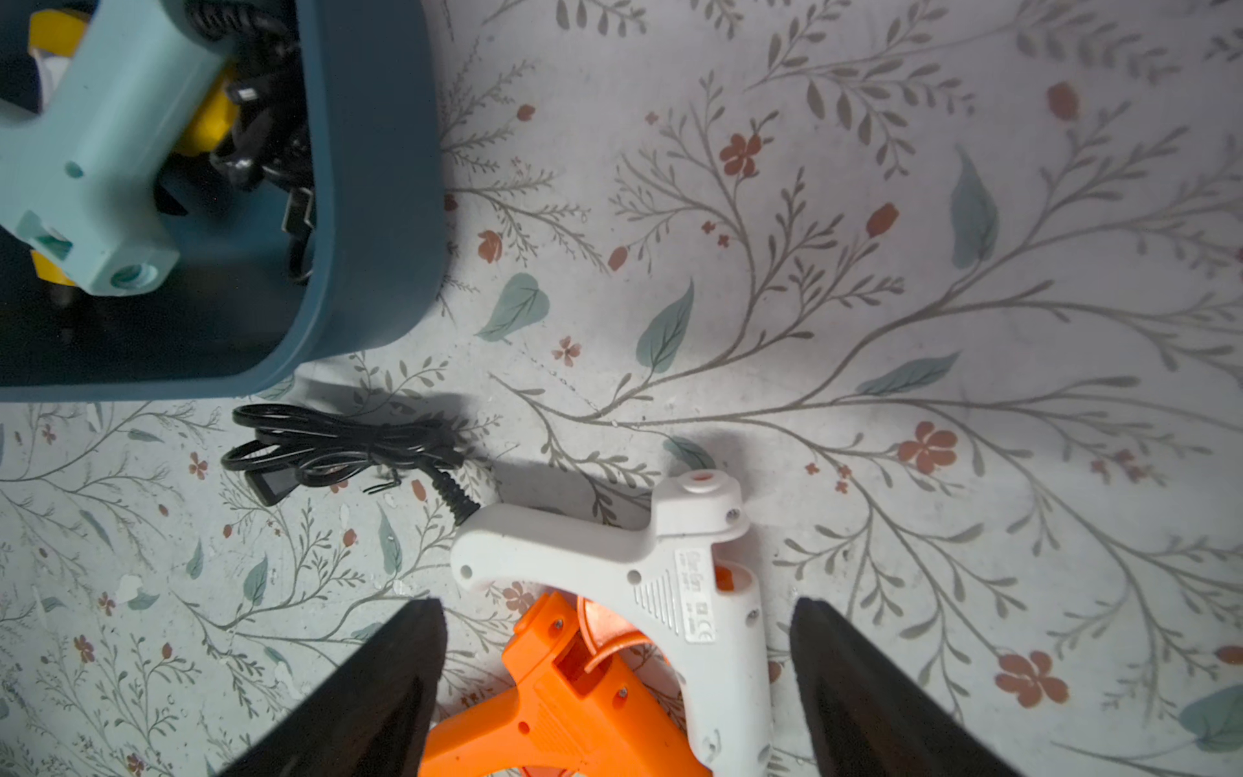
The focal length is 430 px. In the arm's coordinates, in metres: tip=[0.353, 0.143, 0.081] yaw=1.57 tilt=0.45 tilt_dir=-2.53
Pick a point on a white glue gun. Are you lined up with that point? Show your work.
White glue gun: pixel (688, 597)
Where the gripper would land: (660, 530)
Offset right in the image ~ 0.009 m
Offset up in the image ~ -0.020 m
Image right, in the arm's axes = (cos(yaw), sin(yaw)) = (cos(1.57), sin(1.57)) = (0.001, 1.000)
Image up, in the arm's axes = (-sin(yaw), cos(yaw)) = (-1.000, 0.001)
Move = offset right * image right + offset up * image up = 0.009 * (0.001, 1.000) + (-0.020) * (-1.000, 0.001) = (0.020, 0.009) m
Target = tip + move = (0.353, 0.143) + (0.020, 0.009) = (0.373, 0.152) m
Length of the move = sqrt(0.020**2 + 0.009**2) = 0.022 m
Lined up (within 0.02 m)? 0.022 >= 0.02, so no
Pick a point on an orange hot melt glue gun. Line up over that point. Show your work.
Orange hot melt glue gun: pixel (580, 719)
Where the gripper would land: (660, 530)
Offset right in the image ~ -0.029 m
Offset up in the image ~ -0.071 m
Image right, in the arm's axes = (cos(yaw), sin(yaw)) = (cos(1.57), sin(1.57)) = (0.001, 1.000)
Image up, in the arm's axes = (-sin(yaw), cos(yaw)) = (-1.000, 0.001)
Move = offset right * image right + offset up * image up = -0.029 * (0.001, 1.000) + (-0.071) * (-1.000, 0.001) = (0.071, -0.029) m
Target = tip + move = (0.353, 0.143) + (0.071, -0.029) = (0.424, 0.114) m
Length of the move = sqrt(0.071**2 + (-0.029)**2) = 0.077 m
Lined up already (within 0.02 m)? 0.077 >= 0.02, so no
